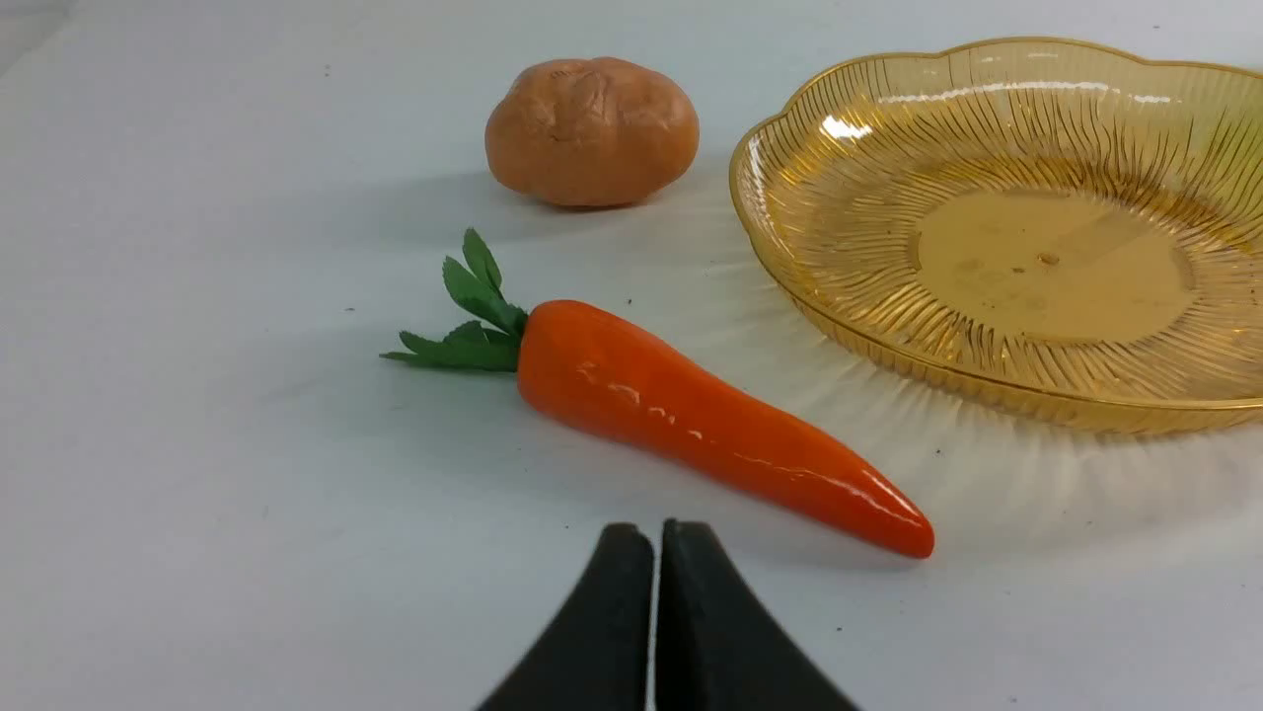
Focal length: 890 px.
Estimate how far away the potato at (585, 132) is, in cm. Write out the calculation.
Physical span ~ 9.2 cm
Opposite edges: (485, 132), (699, 132)
Span in the image = 699 - 485 = 214 px
Depth = focal length * physical span / span in the image = 890 * 9.2 / 214 = 38.3 cm
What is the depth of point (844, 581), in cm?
25.9
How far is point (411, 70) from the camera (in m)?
0.514
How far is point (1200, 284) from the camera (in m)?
0.342
